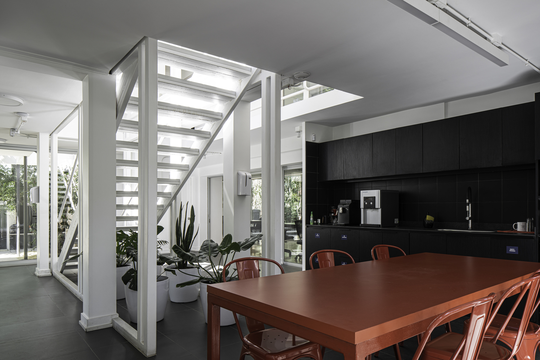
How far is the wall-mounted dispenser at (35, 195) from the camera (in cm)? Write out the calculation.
Endpoints: (34, 186), (34, 203)
Real size ≈ 29.6 cm
Size in the image = 203 - 186 = 17 px
Focal length ≈ 360 px
Distance = focal length * real size / size in the image = 360 * 29.6 / 17 = 626.8 cm
